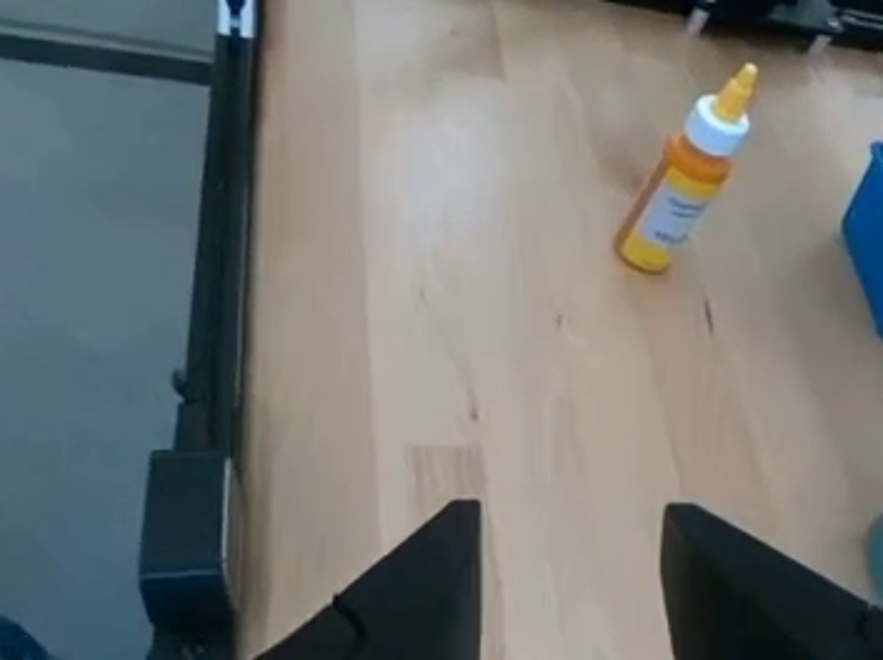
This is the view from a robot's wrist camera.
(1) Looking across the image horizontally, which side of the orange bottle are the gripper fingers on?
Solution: left
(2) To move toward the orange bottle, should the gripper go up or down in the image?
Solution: up
